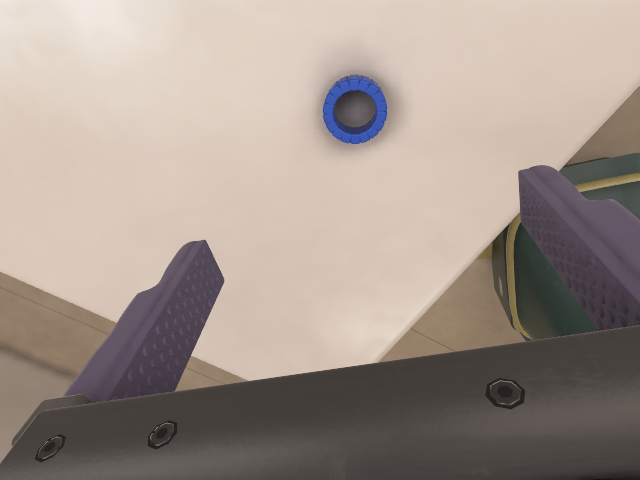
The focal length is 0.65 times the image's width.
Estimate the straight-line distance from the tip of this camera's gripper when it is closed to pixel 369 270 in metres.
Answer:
0.212

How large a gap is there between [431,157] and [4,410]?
5.620 ft

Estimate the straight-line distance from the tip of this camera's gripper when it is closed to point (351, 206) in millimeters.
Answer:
180

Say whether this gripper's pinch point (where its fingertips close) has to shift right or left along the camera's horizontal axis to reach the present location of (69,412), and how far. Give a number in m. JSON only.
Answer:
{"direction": "left", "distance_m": 0.058}

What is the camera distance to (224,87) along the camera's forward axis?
0.292 metres

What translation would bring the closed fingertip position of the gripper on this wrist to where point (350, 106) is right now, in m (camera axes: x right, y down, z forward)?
(0.008, -0.089, 0.140)

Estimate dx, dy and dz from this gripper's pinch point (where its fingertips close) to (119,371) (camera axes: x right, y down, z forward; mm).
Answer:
(-62, 36, -49)

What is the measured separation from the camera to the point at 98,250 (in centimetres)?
37.1

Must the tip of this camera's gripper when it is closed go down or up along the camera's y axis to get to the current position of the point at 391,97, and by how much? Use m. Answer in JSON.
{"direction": "up", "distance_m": 0.094}

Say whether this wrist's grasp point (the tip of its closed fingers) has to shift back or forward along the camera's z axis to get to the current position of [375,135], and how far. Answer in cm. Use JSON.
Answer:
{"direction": "forward", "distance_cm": 13.1}

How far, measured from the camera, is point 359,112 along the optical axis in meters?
0.293

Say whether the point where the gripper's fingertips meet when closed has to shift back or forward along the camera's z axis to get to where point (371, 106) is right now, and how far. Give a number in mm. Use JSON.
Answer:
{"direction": "forward", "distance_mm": 139}

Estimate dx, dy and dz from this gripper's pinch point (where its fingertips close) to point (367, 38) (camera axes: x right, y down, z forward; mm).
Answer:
(17, -126, 117)

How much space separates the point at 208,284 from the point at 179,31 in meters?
0.203

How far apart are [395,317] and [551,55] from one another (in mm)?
234

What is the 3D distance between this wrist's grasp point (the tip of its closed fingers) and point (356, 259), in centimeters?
20.5

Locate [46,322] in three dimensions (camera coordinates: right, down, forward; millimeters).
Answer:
(-960, 289, 1479)

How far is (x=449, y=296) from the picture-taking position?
1.288 meters

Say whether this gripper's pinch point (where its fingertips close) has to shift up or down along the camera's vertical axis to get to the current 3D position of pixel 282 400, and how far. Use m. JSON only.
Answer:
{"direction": "down", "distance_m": 0.028}

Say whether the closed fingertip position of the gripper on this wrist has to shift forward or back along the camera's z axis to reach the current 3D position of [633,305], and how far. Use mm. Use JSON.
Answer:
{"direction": "back", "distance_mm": 73}
